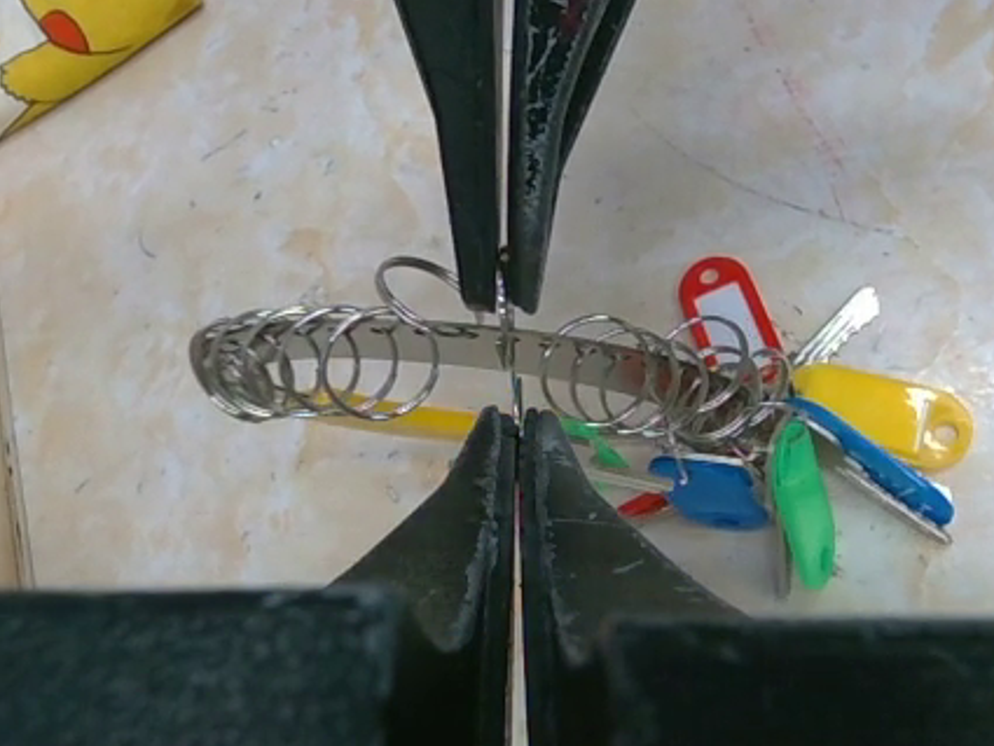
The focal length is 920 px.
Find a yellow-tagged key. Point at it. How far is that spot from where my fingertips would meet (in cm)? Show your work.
Where the fingertips would meet: pixel (522, 437), depth ≈ 14.9 cm
Yellow-tagged key: pixel (917, 422), depth ≈ 23.7 cm
Forward = object depth − fingertip depth = 23.7 − 14.9 = 8.8 cm
Right of the fingertips ≈ 10.3 cm
Down from the fingertips ≈ 0.8 cm
Distance = √(forward² + right² + down²) = √(8.8² + 10.3² + 0.8²) = 13.6 cm
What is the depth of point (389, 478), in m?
0.297
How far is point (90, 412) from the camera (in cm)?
36.3
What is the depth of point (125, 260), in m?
0.392
